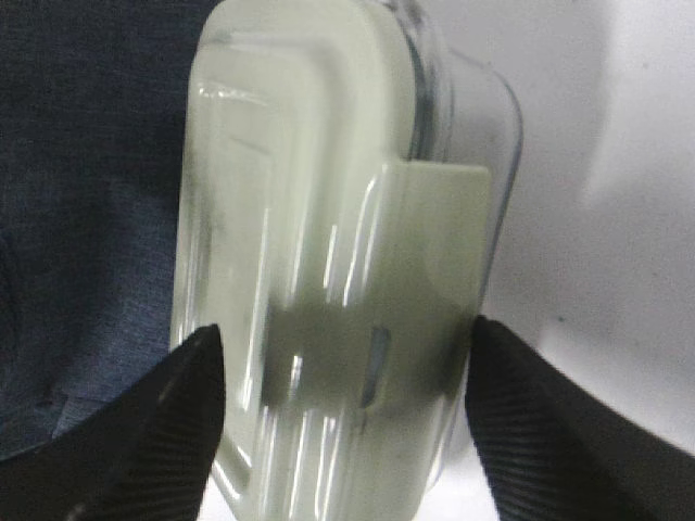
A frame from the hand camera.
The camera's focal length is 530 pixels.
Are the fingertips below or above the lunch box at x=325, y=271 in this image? below
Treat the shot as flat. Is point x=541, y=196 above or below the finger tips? above
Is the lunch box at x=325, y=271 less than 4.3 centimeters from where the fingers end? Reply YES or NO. YES
